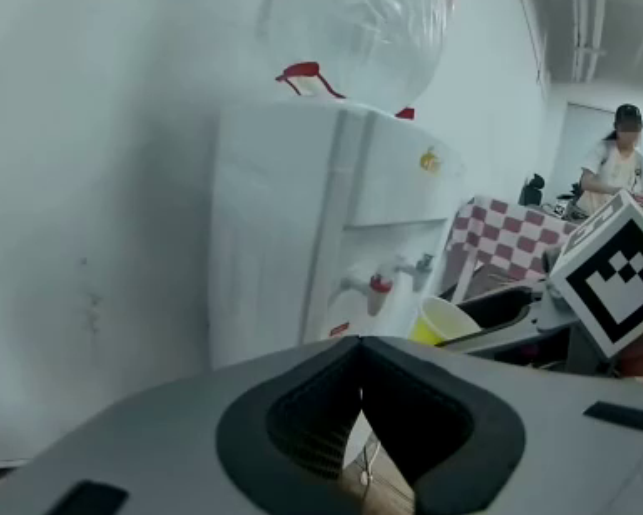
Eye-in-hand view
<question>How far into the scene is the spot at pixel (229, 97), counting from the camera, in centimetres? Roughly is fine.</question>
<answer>33 centimetres</answer>
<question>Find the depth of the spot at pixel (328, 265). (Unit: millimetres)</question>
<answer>211 millimetres</answer>
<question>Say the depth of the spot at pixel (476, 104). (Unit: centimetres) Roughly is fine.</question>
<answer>84 centimetres</answer>
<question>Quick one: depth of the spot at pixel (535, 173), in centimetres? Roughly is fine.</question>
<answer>244 centimetres</answer>
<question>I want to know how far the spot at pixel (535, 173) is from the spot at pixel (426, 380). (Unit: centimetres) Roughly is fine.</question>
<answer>375 centimetres</answer>
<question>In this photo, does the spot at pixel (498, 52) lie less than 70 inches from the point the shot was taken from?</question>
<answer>yes</answer>
